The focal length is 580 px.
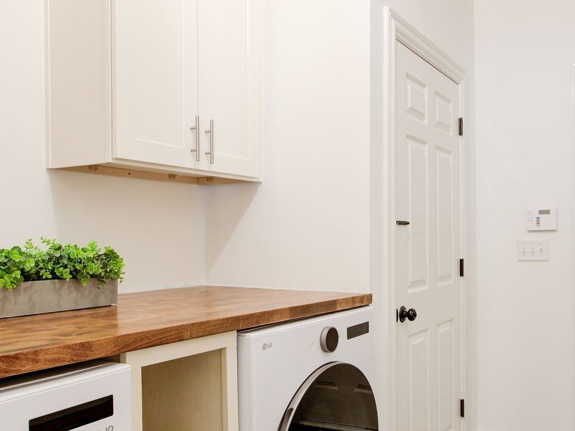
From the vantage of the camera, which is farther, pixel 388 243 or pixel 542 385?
pixel 542 385

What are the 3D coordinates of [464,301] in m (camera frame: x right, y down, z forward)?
(0.91, 0.44, 2.89)

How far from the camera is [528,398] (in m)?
2.91

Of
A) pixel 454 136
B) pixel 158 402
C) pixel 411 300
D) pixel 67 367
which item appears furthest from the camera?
pixel 454 136

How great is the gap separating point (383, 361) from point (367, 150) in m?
0.77

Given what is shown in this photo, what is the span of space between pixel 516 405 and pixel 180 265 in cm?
192

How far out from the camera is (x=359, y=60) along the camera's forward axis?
2.07 metres

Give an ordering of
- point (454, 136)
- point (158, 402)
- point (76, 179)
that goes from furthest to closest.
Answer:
point (454, 136) > point (76, 179) > point (158, 402)

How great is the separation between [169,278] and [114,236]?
0.96 ft

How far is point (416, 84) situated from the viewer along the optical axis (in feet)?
8.08

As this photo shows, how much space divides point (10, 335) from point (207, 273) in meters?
1.24

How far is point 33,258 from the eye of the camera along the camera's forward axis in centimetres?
155

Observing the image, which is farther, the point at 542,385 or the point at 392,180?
the point at 542,385

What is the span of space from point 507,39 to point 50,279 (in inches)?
102

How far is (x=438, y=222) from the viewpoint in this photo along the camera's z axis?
103 inches

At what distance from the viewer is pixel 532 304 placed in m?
2.92

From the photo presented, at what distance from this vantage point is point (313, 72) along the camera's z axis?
7.13 feet

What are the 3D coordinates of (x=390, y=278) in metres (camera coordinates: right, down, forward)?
(0.40, 0.24, 2.14)

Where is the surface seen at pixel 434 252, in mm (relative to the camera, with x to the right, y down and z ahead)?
(668, 169, 2550)

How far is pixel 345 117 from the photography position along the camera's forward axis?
208 cm

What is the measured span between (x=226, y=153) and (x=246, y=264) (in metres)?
0.48

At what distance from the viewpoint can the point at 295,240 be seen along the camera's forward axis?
7.17ft

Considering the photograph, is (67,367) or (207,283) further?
(207,283)
